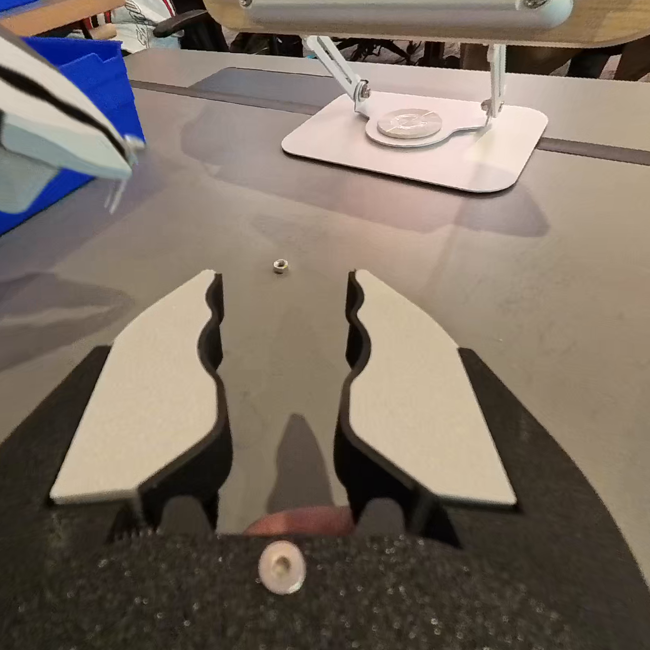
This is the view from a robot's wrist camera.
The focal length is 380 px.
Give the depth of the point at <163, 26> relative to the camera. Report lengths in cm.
Depth: 104.2 cm.
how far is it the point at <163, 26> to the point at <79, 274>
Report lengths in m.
Best guess: 1.183 m.
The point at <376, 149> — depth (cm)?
Somewhere near 36.8 cm.
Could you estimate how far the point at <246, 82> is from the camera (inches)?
I'd estimate 20.6 in.
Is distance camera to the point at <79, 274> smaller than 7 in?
no
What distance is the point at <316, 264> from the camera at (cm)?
Estimated at 27.3 cm.
